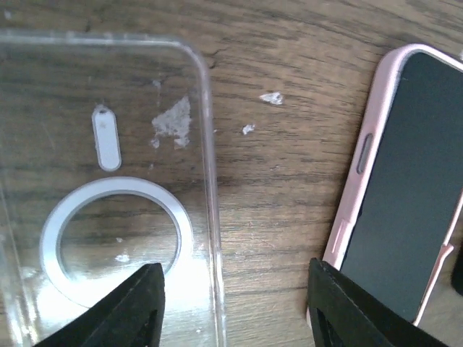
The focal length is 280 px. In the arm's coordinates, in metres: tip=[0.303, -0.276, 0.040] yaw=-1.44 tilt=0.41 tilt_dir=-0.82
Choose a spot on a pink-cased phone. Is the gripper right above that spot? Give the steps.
Pink-cased phone: pixel (388, 71)
Where the gripper would land: (211, 241)
Error right in the picture ≈ 0.081 m
Error up in the picture ≈ 0.073 m
Picture right, in the arm's axes = (cos(yaw), sin(yaw)) = (cos(-1.44), sin(-1.44)) = (0.130, -0.991)
Picture up, in the arm's axes = (-sin(yaw), cos(yaw)) = (0.991, 0.130)
Move = error right × picture right + error up × picture up = 0.081 × (0.130, -0.991) + 0.073 × (0.991, 0.130) = (0.083, -0.071) m
New position = tip + move = (0.303, -0.276) + (0.083, -0.071) = (0.386, -0.347) m
Distance to move = √(0.083² + (-0.071)²) = 0.109 m
Lined up (within 0.02 m)? 0.109 ≥ 0.02, so no
